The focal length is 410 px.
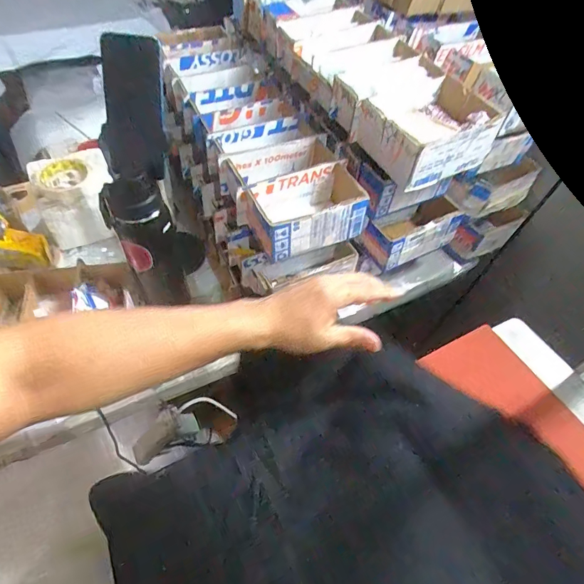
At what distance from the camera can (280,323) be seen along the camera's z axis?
1.319 feet

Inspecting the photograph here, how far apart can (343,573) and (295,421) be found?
0.16 m

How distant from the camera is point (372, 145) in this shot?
606 millimetres

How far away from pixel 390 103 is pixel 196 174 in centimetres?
36.9

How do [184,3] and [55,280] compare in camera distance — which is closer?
[55,280]

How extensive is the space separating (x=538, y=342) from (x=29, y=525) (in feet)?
3.53

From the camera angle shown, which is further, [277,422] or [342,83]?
[342,83]

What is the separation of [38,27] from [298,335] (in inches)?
51.11

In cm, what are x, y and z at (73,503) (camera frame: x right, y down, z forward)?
(-50.5, 48.8, 94.5)

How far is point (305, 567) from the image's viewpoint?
1.353 feet

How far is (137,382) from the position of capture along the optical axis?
369 millimetres

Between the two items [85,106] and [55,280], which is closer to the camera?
[55,280]

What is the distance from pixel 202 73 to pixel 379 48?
36.0cm

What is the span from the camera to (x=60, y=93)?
1.22 m

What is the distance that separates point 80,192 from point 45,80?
757mm

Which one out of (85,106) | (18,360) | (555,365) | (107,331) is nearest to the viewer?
(18,360)

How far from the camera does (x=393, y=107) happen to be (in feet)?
2.08

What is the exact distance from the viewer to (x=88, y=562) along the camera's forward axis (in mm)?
892

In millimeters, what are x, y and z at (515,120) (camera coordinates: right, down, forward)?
(350, -270, 644)

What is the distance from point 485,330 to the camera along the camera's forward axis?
56.8 centimetres

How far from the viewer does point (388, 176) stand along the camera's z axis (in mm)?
605

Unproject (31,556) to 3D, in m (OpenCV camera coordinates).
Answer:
(-0.557, 0.566, 0.877)

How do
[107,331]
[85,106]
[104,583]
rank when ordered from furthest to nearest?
[85,106] > [104,583] > [107,331]
